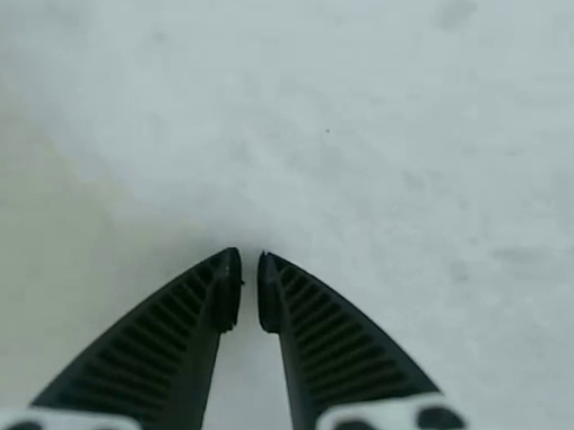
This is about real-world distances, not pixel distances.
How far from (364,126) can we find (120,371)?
0.08m

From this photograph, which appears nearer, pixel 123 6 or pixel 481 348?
pixel 123 6

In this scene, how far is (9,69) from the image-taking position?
0.12m

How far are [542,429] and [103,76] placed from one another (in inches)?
6.53

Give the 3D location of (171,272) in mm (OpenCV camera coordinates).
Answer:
(-32, 16, 142)

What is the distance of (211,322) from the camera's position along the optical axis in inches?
4.57

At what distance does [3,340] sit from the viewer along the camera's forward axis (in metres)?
0.15

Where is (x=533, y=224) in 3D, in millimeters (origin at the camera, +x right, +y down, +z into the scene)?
(65, 2, 138)

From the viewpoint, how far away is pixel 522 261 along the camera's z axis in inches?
5.60

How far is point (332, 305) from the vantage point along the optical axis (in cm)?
10.8

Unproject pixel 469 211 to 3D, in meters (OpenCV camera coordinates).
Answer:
(0.048, -0.001, 0.136)

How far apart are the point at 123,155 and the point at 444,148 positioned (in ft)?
0.26

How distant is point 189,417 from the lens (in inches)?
3.87

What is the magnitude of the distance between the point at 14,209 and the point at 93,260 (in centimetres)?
2.4

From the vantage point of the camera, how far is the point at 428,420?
0.08 m

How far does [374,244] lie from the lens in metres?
0.14

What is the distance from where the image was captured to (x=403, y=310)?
148 mm

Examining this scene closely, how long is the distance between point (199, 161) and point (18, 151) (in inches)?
1.76

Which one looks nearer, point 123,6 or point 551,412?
point 123,6

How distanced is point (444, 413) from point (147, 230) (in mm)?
87
